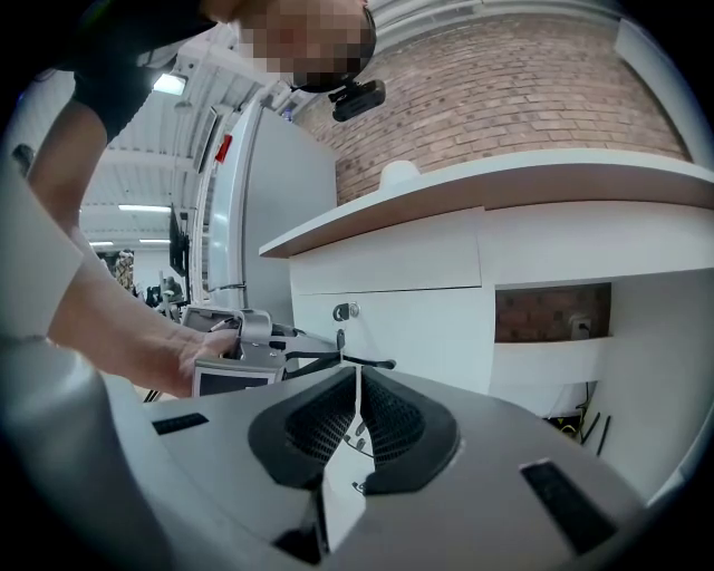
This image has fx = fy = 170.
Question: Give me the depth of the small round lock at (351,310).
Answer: Close to 23.3 cm.

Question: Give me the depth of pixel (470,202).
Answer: Close to 12.7 cm.

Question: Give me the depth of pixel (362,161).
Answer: Close to 83.9 cm.

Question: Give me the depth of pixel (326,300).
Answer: Close to 26.3 cm.

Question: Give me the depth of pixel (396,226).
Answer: Close to 18.6 cm.

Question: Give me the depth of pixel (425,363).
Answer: Close to 17.6 cm.

